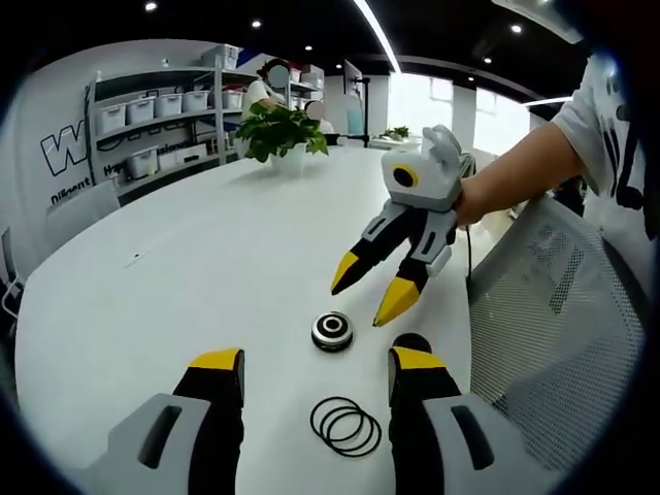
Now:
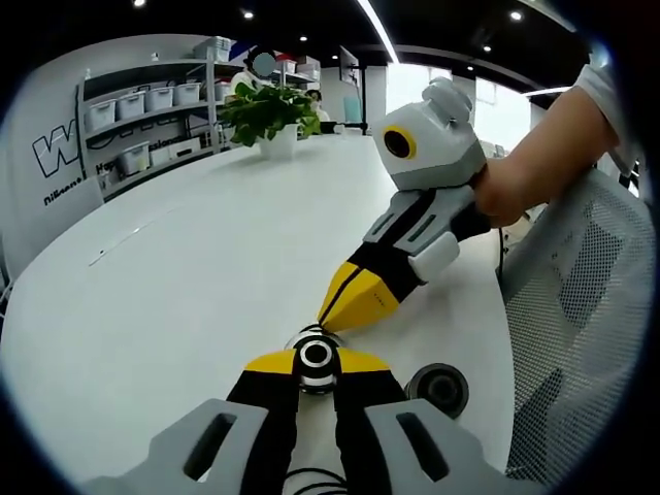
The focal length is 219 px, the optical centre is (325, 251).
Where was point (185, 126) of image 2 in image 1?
[191, 131]
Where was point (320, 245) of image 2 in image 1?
[332, 255]
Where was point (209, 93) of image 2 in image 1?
[217, 101]
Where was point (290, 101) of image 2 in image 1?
[300, 122]
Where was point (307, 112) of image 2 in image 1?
[316, 134]
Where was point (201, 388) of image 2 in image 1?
[256, 351]
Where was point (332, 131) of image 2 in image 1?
[335, 143]
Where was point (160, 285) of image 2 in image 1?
[207, 283]
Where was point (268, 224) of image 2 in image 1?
[290, 237]
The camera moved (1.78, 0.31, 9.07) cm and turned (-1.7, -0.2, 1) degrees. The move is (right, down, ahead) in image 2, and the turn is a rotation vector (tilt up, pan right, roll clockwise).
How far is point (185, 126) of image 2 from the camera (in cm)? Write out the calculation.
Same point in image 1: (191, 131)
Lens distortion: too large to triangulate
Depth ≈ 198.8 cm
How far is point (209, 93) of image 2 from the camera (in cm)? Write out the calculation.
Same point in image 1: (217, 101)
Lens distortion: too large to triangulate
Depth ≈ 159.3 cm
